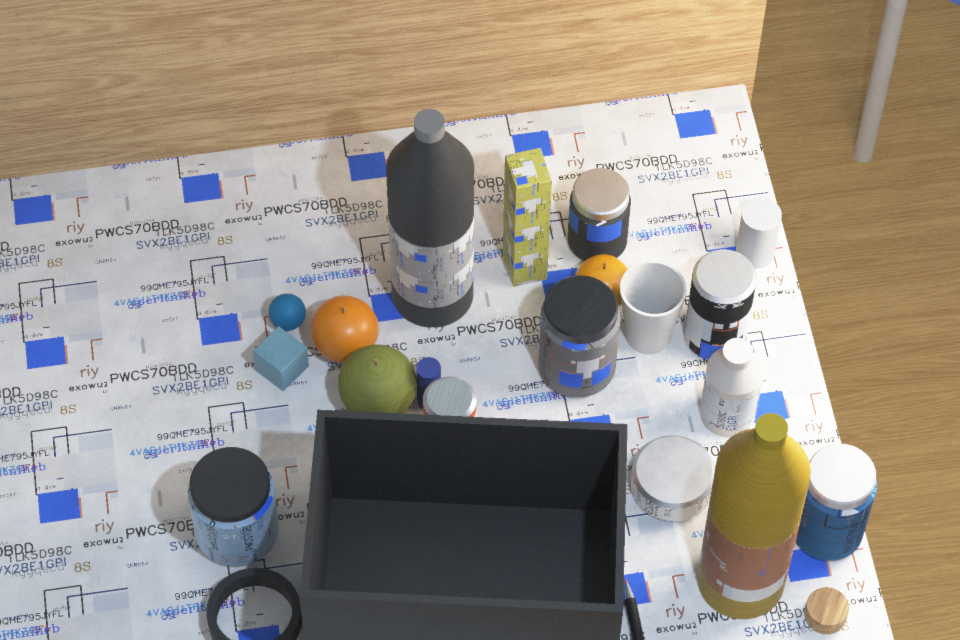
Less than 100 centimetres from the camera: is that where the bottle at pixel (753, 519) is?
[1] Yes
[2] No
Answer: [2]
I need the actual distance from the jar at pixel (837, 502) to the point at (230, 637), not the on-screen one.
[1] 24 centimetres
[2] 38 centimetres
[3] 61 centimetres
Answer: [3]
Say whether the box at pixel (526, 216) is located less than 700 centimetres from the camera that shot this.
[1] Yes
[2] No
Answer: [1]
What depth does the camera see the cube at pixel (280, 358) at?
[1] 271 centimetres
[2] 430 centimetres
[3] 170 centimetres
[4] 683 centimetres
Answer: [1]
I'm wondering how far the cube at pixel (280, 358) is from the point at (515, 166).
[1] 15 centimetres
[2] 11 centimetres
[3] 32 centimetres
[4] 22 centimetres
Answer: [3]
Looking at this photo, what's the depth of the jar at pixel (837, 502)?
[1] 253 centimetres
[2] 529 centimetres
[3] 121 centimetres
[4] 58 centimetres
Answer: [1]
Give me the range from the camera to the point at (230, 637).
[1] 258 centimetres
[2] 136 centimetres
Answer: [1]
